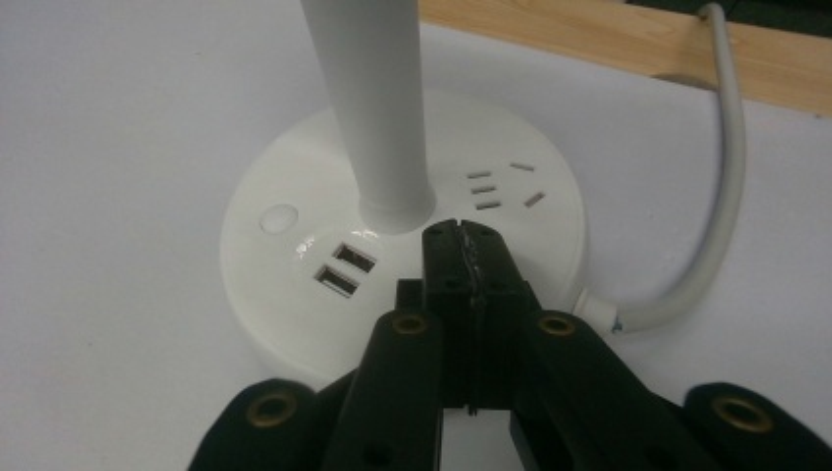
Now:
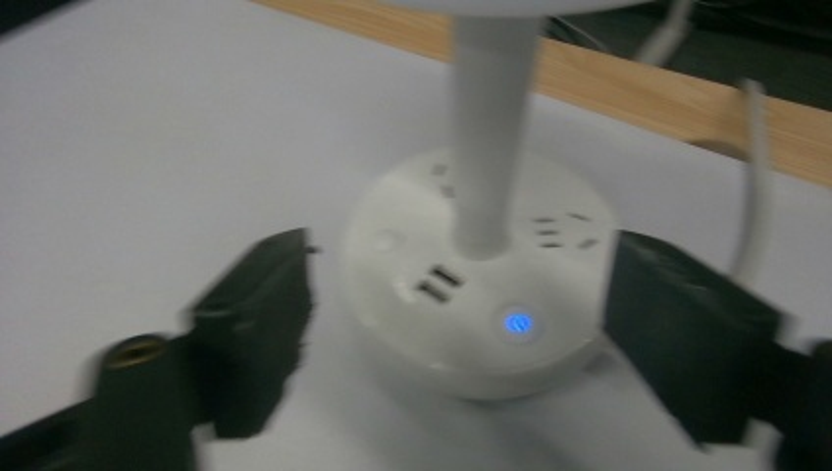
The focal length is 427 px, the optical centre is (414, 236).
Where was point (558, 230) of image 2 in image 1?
[497, 186]
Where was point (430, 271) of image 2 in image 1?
[335, 254]
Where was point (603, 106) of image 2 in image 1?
[550, 47]
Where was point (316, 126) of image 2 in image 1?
[213, 93]
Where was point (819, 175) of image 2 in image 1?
[792, 103]
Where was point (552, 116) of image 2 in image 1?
[491, 59]
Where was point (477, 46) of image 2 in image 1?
out of view
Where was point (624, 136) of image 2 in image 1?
[575, 74]
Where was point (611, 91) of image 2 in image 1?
[558, 29]
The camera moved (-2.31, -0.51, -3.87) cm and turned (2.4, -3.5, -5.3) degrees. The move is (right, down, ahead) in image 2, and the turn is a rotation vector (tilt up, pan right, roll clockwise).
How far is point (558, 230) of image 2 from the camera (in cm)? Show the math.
In image 1: (497, 186)
Lens distortion: small
Without the rotation = (497, 186) rotated by (-2.4, 3.5, 5.3) degrees = (528, 213)
Disparity in x = 528 - 558 = -30 px
Pixels from centre = 528 - 414 = 114 px
Depth = (focal length · move right - pixels from centre · move ahead) / disparity = (427 · (-2.31) - 114 · (-3.87)) / (-30) = (-986.37 - (-441.18)) / (-30) = -545.19 / (-30) = 18.2 cm
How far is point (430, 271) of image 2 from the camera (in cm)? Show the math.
In image 1: (335, 254)
Lens distortion: small
Without the rotation = (335, 254) rotated by (-2.4, 3.5, 5.3) degrees = (359, 266)
Disparity in x = 359 - 430 = -71 px
Pixels from centre = 359 - 414 = -55 px
Depth = (focal length · move right - pixels from centre · move ahead) / disparity = (427 · (-2.31) - (-55) · (-3.87)) / (-71) = (-986.37 - 212.85) / (-71) = -1199.22 / (-71) = 16.9 cm
